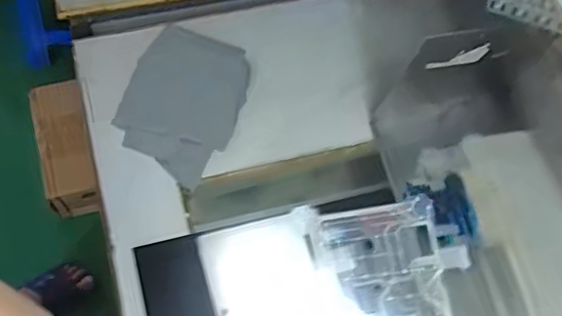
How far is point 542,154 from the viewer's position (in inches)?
24.38

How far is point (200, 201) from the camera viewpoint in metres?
0.607

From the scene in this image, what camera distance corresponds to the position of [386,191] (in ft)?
2.114

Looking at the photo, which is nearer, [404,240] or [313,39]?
[404,240]

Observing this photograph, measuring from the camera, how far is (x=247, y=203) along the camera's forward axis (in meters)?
0.614

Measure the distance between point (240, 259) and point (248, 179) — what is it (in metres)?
0.089

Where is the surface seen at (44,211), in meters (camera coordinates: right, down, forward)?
(-0.838, 0.187, 1.921)

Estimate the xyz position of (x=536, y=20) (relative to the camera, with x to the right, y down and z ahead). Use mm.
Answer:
(187, -103, 445)

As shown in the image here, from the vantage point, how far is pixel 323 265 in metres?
0.601

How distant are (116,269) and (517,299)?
0.390 metres

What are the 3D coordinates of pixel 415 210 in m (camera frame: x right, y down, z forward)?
(0.131, 0.052, 0.590)

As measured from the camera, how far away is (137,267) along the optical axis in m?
0.574

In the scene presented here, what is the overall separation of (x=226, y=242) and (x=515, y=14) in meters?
0.338

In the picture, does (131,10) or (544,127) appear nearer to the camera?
(544,127)

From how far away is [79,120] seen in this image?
1.301 metres

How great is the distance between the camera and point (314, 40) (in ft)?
2.281

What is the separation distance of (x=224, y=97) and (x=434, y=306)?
0.309 metres

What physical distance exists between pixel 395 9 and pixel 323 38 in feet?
0.349

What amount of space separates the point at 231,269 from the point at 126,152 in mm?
170

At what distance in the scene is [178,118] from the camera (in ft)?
2.030

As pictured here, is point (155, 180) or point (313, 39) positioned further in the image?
point (313, 39)
